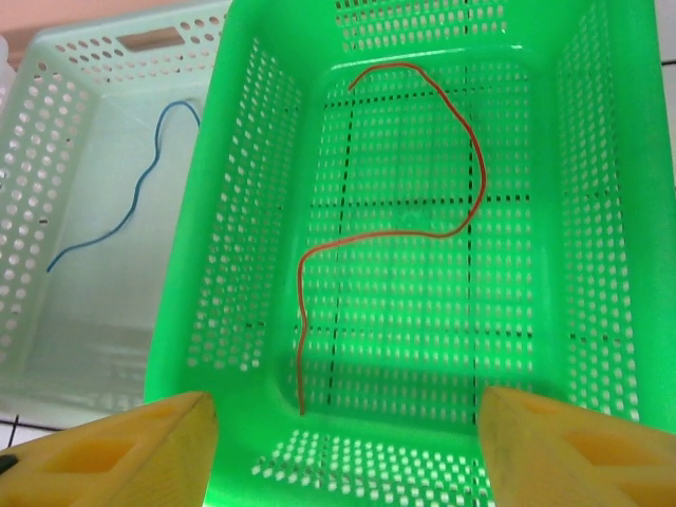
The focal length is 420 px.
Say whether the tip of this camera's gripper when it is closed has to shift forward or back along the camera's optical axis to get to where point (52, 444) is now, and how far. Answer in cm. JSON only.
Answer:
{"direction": "back", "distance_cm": 2.5}

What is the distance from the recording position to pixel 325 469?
8.94 inches

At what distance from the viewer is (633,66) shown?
0.682 ft

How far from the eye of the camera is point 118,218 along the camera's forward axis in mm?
410

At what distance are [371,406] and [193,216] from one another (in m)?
0.17

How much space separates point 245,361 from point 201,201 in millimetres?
116

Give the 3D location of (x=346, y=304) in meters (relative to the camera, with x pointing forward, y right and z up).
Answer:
(0.315, 0.007, -0.035)

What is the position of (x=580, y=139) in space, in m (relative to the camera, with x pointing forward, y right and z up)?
(0.257, 0.151, 0.073)

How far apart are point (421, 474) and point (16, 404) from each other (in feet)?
1.25

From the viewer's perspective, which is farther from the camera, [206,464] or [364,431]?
[364,431]

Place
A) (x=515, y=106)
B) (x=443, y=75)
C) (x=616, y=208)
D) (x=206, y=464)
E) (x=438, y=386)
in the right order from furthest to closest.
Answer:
(x=443, y=75) → (x=515, y=106) → (x=438, y=386) → (x=616, y=208) → (x=206, y=464)

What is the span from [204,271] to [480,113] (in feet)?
0.78

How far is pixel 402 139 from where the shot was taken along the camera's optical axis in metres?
0.34

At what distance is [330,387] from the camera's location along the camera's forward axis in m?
0.30

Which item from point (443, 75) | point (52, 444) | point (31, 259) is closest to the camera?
point (52, 444)

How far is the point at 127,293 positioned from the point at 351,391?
0.23 meters

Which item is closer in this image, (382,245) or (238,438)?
(238,438)

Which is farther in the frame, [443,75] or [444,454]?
[443,75]

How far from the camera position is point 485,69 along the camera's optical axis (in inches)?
13.14

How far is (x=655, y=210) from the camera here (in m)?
0.18

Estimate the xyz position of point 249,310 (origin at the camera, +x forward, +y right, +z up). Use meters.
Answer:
(0.300, -0.063, -0.037)

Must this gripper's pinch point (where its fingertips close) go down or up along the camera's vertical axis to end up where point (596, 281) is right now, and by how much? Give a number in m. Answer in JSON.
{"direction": "up", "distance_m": 0.022}

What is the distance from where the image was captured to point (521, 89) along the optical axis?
1.049ft

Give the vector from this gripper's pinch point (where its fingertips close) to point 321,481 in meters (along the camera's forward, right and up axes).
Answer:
(0.119, -0.010, -0.080)

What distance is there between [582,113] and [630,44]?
0.05 metres

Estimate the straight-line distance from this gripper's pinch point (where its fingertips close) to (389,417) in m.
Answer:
0.21

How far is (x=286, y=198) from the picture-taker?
34.2 centimetres
